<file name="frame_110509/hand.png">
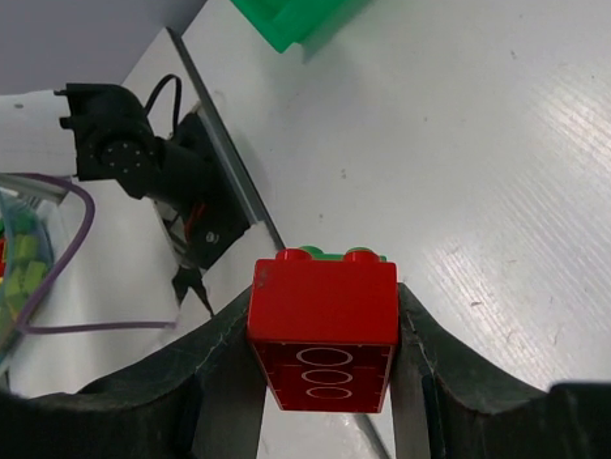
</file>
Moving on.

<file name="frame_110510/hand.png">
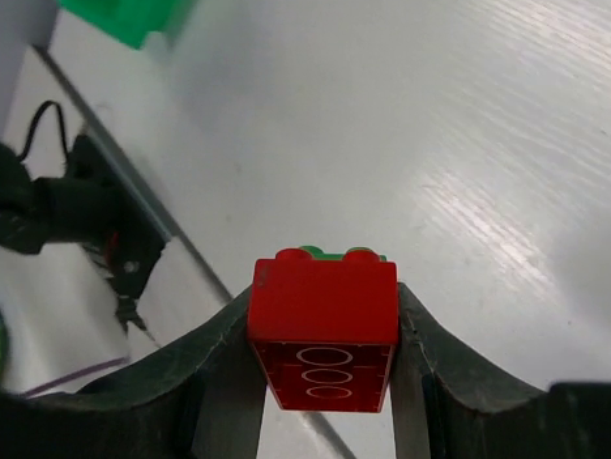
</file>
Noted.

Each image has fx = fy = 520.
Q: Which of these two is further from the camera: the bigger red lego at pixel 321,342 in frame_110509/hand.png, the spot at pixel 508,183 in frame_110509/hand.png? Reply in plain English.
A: That's the spot at pixel 508,183 in frame_110509/hand.png.
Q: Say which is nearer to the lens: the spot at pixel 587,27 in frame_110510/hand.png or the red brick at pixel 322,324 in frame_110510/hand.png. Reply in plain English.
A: The red brick at pixel 322,324 in frame_110510/hand.png, it seems.
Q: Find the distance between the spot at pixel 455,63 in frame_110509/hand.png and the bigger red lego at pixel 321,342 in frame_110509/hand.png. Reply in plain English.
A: Somewhere around 0.334 metres.
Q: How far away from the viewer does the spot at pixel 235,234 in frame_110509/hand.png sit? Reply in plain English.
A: It's 0.502 metres away.
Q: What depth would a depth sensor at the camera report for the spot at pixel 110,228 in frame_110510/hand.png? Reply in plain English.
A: The camera is 0.503 metres from the spot at pixel 110,228 in frame_110510/hand.png.
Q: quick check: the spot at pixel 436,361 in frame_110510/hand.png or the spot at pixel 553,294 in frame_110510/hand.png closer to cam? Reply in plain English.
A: The nearer one is the spot at pixel 436,361 in frame_110510/hand.png.
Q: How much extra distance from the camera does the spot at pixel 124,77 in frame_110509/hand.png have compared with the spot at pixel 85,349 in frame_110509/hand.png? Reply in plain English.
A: Roughly 0.107 metres.
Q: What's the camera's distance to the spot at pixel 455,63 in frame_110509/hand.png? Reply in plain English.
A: I'd say 0.384 metres.
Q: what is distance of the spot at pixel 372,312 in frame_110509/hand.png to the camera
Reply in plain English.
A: 0.110 metres.
